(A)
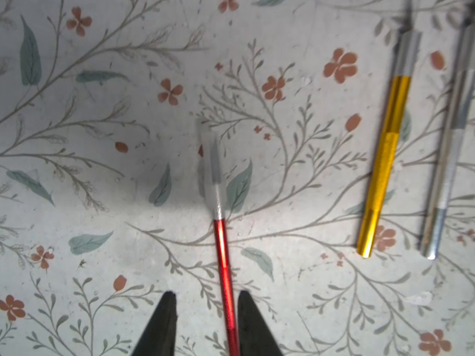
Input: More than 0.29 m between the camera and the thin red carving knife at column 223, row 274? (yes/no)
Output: no
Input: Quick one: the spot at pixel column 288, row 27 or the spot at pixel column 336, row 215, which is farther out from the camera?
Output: the spot at pixel column 336, row 215
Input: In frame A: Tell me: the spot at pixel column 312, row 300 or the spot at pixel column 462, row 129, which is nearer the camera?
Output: the spot at pixel column 462, row 129
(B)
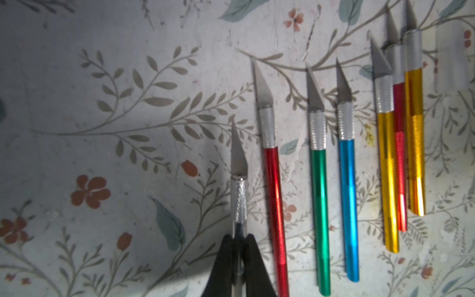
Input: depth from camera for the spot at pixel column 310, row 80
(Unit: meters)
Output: roughly 0.092 m
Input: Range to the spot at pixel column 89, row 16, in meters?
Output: roughly 0.071 m
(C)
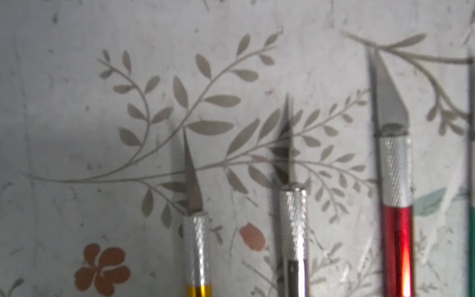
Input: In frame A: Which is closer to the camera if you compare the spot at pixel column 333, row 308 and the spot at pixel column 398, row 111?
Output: the spot at pixel column 398, row 111
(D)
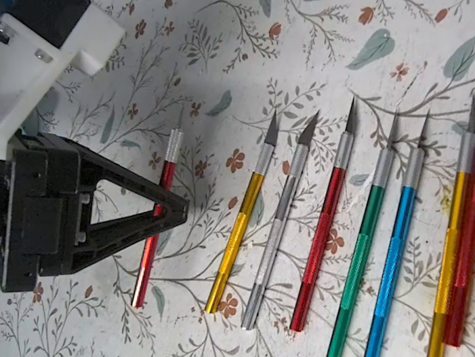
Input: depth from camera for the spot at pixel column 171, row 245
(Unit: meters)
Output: roughly 0.364 m
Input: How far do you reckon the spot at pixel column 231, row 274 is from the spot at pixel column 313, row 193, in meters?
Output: roughly 0.078 m
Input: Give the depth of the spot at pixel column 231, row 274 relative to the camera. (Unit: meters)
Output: roughly 0.314 m
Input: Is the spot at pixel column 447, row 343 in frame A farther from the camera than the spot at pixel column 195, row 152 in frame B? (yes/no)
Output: yes
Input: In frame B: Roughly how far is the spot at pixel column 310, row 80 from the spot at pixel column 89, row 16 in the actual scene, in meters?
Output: roughly 0.108 m
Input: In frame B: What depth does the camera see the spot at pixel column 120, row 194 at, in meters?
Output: roughly 0.083 m
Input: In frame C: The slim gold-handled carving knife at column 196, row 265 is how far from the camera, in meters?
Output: roughly 0.088 m
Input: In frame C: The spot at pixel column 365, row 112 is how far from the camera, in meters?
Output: roughly 0.097 m
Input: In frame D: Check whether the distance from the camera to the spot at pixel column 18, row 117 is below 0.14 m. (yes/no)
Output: no
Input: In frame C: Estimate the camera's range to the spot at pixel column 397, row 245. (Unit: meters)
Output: roughly 0.095 m
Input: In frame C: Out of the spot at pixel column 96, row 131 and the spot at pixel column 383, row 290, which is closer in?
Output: the spot at pixel column 96, row 131
